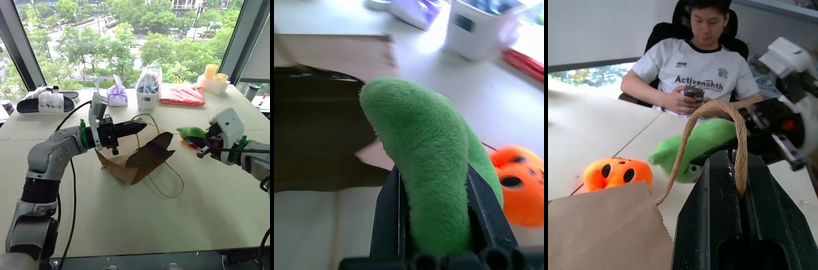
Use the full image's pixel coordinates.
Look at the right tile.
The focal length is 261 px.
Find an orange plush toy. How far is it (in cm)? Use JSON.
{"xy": [617, 174], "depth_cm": 35.7}
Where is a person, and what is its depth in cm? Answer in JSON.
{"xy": [694, 66], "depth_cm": 107.3}
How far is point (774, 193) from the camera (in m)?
0.07
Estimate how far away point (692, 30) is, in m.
1.05
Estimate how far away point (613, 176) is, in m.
0.36
